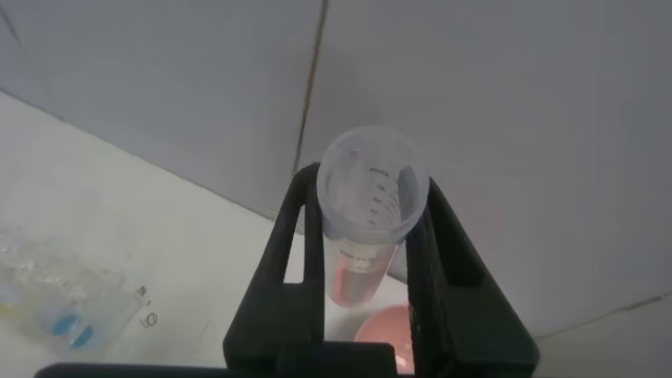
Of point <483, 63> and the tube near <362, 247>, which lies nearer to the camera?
the tube near <362, 247>

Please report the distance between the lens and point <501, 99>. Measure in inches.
10.0 inches

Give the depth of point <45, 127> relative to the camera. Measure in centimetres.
53.6 centimetres

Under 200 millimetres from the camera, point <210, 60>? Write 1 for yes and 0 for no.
0

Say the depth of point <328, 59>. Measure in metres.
0.286 metres

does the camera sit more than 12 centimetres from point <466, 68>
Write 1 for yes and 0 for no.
1

